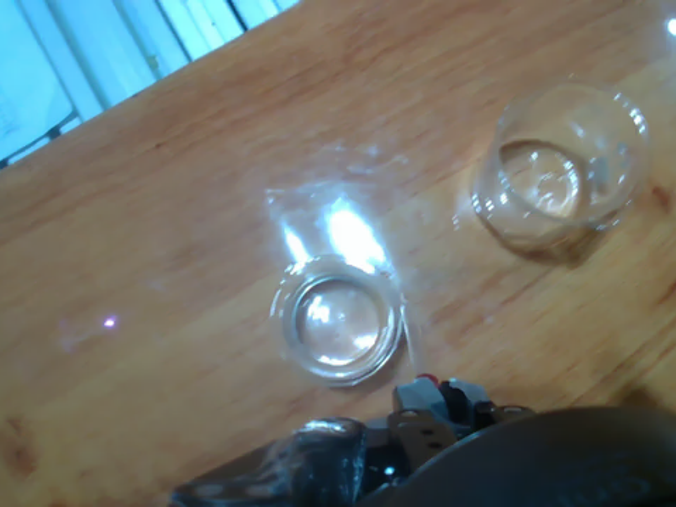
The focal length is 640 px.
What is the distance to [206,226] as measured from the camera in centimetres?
43.8

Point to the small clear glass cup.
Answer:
(555, 178)

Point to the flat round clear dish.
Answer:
(340, 323)

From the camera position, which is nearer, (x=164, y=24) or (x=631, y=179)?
(x=631, y=179)

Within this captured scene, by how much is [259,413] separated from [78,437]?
0.413 feet

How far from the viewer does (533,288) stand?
41.4cm

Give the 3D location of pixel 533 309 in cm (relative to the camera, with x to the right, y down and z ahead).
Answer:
(12.5, 3.6, 41.3)

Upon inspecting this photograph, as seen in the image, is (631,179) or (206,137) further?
(206,137)

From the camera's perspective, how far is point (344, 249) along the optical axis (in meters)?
0.428

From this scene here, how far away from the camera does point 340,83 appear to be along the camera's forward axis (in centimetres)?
44.1

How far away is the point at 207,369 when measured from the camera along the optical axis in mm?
427

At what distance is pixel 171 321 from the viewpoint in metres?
0.433

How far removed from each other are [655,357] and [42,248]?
0.414 meters

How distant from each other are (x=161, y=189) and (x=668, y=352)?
34.9 centimetres

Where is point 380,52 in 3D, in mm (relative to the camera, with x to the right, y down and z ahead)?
(29, -138, 440)

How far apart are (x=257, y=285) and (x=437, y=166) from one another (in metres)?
0.145

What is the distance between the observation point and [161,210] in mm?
442

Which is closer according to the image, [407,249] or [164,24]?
[407,249]

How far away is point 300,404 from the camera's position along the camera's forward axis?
42.0 centimetres
